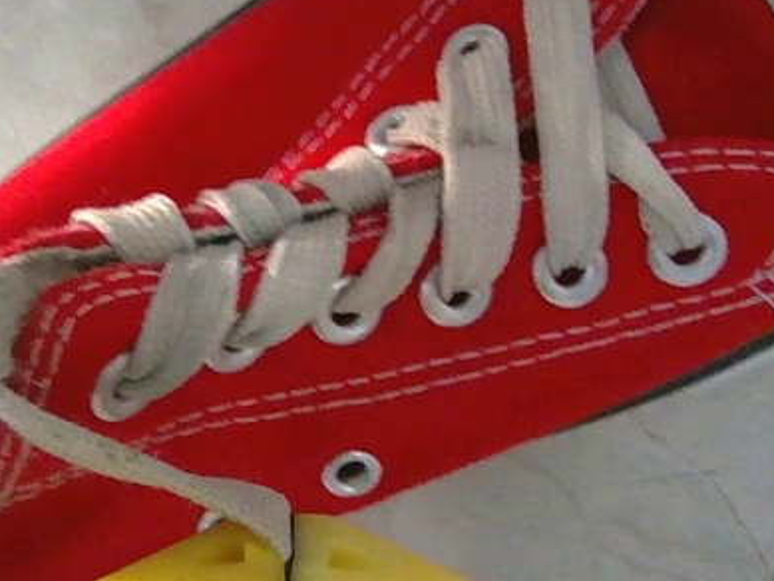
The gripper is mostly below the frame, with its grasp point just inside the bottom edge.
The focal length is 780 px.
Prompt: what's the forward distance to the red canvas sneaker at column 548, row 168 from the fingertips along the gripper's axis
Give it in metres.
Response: 0.029 metres

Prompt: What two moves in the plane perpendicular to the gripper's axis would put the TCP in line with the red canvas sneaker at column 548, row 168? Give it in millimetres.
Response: Right 34 millimetres; up 39 millimetres

